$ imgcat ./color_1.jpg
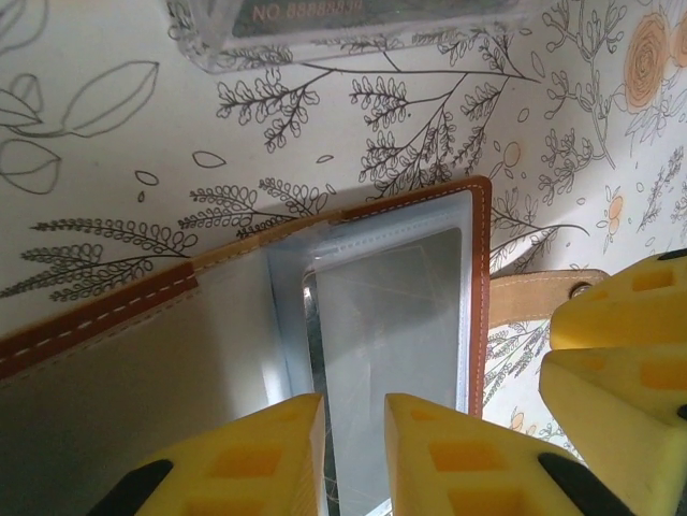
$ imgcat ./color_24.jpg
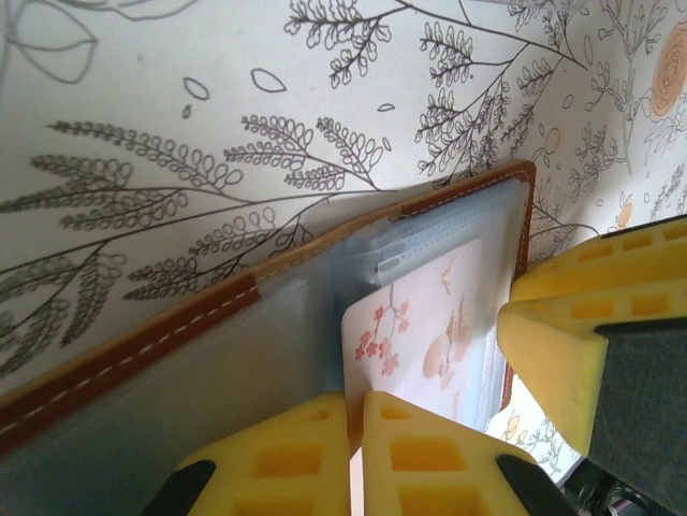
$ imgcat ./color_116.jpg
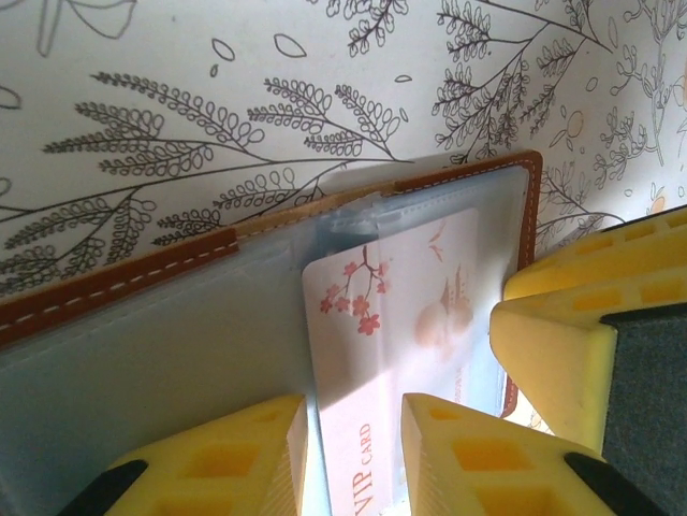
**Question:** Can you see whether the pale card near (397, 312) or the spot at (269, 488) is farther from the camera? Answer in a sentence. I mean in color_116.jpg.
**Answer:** The pale card near (397, 312) is further away.

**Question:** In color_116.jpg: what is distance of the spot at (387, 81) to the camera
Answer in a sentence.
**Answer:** The camera is 95 millimeters from the spot at (387, 81).

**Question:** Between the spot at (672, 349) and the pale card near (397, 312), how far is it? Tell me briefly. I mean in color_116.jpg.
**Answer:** Approximately 55 millimeters.

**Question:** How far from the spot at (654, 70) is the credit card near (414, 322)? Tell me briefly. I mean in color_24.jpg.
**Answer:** Close to 162 millimeters.

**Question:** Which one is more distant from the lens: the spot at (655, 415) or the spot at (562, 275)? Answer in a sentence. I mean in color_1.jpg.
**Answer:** The spot at (562, 275) sits farther back.

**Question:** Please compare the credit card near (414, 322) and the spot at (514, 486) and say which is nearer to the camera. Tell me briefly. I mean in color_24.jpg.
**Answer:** Closer: the spot at (514, 486)

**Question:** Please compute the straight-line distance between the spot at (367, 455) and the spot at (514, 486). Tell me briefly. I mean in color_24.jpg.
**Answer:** roughly 21 millimeters

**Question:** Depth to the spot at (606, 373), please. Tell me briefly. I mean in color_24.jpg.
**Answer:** 93 millimeters or so.

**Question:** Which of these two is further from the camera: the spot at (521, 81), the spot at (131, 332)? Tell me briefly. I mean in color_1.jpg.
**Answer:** Probably the spot at (521, 81).

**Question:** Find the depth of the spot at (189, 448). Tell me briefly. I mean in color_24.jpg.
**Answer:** 80 millimeters from the camera.

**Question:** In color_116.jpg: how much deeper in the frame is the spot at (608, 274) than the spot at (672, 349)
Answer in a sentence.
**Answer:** That's about 41 millimeters.

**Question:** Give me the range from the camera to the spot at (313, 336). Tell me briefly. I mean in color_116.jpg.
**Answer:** Around 90 millimeters.

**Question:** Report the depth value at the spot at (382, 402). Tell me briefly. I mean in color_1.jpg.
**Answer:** 121 millimeters.

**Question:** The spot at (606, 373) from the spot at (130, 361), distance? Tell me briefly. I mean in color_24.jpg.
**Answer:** Around 99 millimeters, point to point.

